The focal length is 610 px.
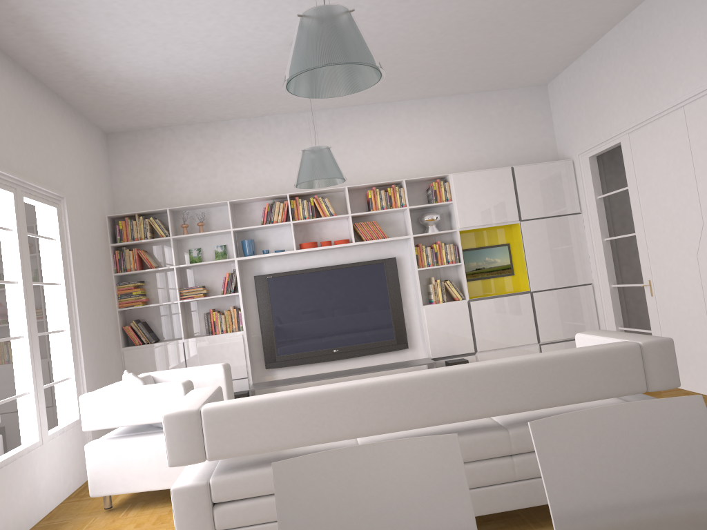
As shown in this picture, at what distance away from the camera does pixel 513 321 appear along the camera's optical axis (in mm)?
6984

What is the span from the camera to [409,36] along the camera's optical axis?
217 inches

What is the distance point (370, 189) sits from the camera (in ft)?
23.8

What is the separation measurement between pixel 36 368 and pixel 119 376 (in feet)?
6.34

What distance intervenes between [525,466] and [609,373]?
0.64m

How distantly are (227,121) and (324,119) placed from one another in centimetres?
115

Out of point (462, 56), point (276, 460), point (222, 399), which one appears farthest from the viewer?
point (462, 56)

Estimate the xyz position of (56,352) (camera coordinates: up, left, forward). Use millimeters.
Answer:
(-834, 2468, 5096)

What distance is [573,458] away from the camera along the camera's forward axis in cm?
156

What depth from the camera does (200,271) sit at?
23.1ft

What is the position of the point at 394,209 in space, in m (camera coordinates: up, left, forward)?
(0.49, -0.47, 6.99)

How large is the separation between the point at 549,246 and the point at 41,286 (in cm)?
526

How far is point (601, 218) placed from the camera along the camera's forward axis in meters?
6.76

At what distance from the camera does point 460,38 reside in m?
5.74

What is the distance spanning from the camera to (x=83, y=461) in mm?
5234

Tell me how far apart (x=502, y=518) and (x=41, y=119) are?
15.7 feet

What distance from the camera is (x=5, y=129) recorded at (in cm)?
457

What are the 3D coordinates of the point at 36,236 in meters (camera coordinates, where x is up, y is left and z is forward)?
(0.13, 2.58, 4.97)

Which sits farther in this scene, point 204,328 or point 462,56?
point 204,328

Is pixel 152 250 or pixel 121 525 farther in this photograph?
pixel 152 250

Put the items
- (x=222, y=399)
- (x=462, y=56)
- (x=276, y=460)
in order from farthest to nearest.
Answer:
1. (x=462, y=56)
2. (x=222, y=399)
3. (x=276, y=460)

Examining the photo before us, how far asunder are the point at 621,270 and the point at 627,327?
65cm

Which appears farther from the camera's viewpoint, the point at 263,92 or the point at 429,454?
the point at 263,92
